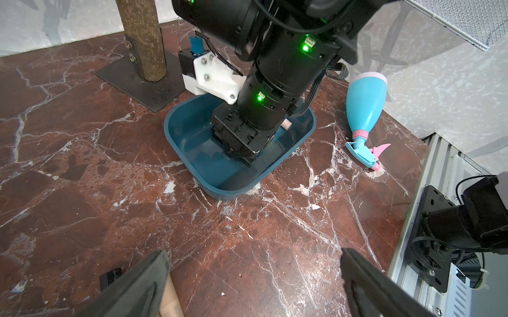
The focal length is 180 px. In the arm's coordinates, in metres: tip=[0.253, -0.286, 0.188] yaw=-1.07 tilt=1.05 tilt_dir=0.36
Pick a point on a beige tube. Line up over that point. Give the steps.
Beige tube: pixel (170, 304)
Where the gripper would land: (222, 269)
Gap right in the picture ≈ -0.056 m
Gap up in the picture ≈ -0.032 m
Picture right, in the arm's axes = (cos(yaw), sin(yaw)) = (cos(-1.07), sin(-1.07)) = (0.480, -0.877)
Picture up, in the arm's axes = (-sin(yaw), cos(yaw)) = (0.877, 0.480)
Move = gap right × picture right + gap up × picture up = -0.056 × (0.480, -0.877) + (-0.032) × (0.877, 0.480) = (-0.055, 0.034) m
Target = tip + move = (0.253, -0.286) + (-0.055, 0.034) = (0.198, -0.252) m
Distance to move = √((-0.055)² + 0.034²) = 0.065 m
Lined up before moving (within 0.02 m)? 0.065 ≥ 0.02, so no
